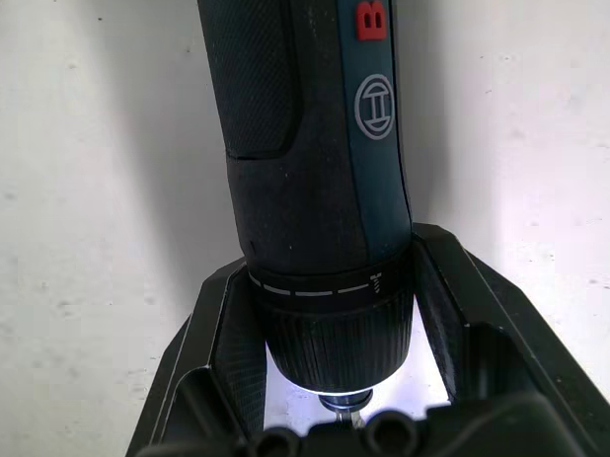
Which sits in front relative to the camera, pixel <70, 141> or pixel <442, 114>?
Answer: pixel <442, 114>
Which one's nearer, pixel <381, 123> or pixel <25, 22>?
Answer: pixel <381, 123>
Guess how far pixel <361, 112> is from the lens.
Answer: around 2.6 inches
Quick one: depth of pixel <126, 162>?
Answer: around 4.5 inches
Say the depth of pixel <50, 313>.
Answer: around 5.8 inches
